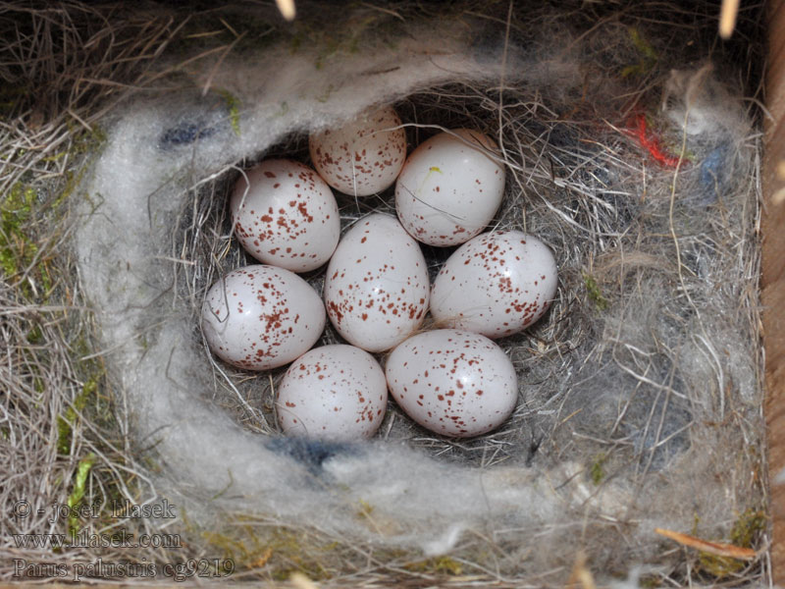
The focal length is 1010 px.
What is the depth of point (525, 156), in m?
0.120
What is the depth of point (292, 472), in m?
0.103
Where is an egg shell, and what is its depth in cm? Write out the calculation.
Position in the image: (377, 284)
Endpoints: (374, 350), (380, 213)
Span in the image = √((380 − 374)² + (350 − 213)²) = 137 px
True span ≈ 1.6 cm
Distance = focal length × true span ÷ span in the image = 1010 × 1.6 ÷ 137 = 11.8 cm
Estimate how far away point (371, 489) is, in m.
0.102
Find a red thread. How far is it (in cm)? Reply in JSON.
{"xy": [653, 143], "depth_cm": 11.2}
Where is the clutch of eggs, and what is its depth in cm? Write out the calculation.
Position in the image: (379, 284)
Endpoints: (223, 278), (549, 301)
Span in the image = √((549 − 223)² + (301 − 278)²) = 327 px
True span ≈ 3.8 cm
Distance = focal length × true span ÷ span in the image = 1010 × 3.8 ÷ 327 = 11.7 cm
